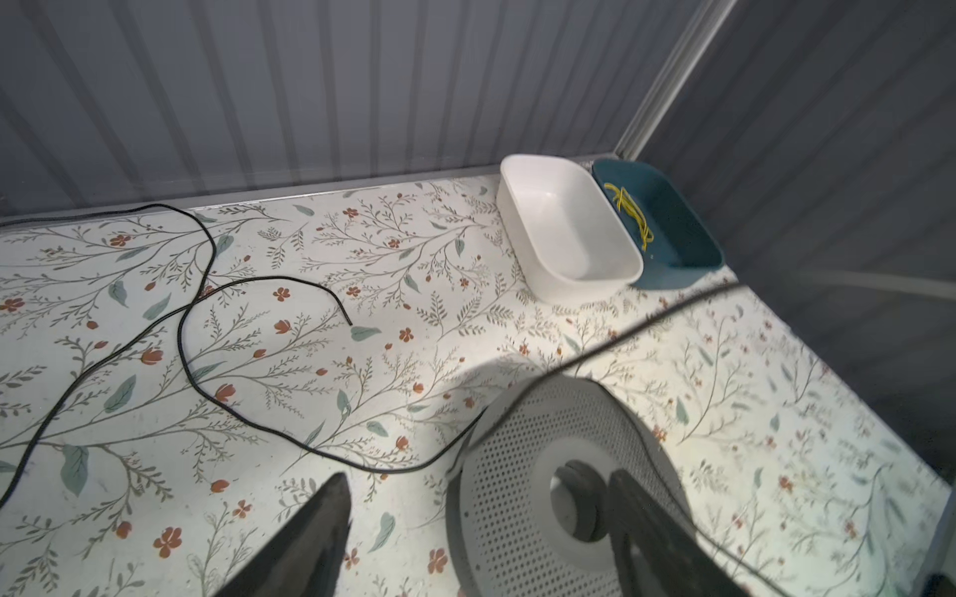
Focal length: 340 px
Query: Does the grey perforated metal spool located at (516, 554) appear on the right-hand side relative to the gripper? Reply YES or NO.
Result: YES
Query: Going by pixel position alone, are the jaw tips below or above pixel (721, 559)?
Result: The jaw tips appear above pixel (721, 559) in the picture.
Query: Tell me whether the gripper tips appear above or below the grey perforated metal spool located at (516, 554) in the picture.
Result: In the picture, the gripper tips are above the grey perforated metal spool located at (516, 554).
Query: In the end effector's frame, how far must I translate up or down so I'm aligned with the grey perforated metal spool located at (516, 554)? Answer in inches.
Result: Shift 6.6 inches down.
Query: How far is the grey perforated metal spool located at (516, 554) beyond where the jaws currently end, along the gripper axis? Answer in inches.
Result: Looks like 2.9 inches.
